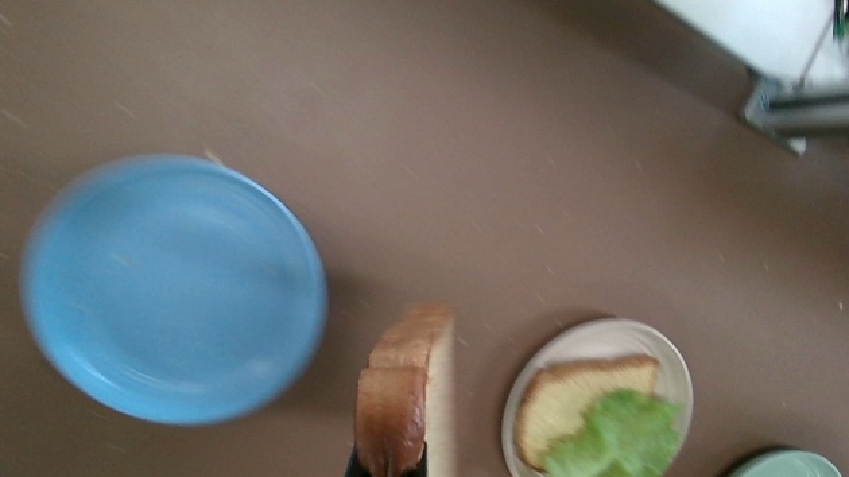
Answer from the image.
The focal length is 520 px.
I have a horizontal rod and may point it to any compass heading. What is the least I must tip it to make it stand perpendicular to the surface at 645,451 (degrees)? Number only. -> 81
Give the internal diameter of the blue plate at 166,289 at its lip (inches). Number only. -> 7.4
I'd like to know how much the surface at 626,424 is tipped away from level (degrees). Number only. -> 20
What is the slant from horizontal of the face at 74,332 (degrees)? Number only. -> 33
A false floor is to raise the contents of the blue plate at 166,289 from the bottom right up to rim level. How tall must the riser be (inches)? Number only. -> 0.7
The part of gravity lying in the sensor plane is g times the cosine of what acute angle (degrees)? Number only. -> 73
